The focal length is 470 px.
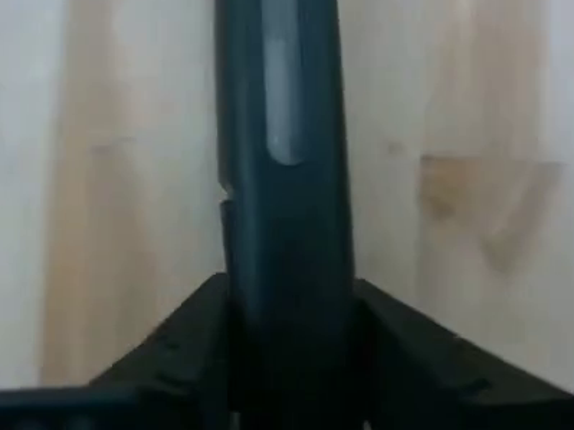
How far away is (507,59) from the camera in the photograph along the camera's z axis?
13.6 centimetres

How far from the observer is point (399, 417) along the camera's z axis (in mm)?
78

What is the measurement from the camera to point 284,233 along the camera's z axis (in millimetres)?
88

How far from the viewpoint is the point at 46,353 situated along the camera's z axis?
10.9 centimetres

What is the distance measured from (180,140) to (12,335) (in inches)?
2.47

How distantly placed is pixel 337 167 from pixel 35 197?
0.240ft

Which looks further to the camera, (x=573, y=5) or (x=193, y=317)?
(x=573, y=5)

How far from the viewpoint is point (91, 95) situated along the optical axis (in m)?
0.112

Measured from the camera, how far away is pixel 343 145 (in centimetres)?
9.3

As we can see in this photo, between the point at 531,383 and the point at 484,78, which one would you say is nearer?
the point at 531,383

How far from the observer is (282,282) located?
8.7 centimetres

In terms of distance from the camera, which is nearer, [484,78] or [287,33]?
[287,33]

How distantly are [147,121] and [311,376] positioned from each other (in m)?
0.072

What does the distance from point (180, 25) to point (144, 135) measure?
3.0cm

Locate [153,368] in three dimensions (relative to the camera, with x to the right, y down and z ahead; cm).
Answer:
(-1.8, 2.1, 6.2)

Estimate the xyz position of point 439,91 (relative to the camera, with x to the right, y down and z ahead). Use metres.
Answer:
(0.042, -0.034, 0.132)

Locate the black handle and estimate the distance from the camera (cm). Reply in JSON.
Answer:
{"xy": [276, 240], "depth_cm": 8.7}

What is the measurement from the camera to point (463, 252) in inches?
5.23
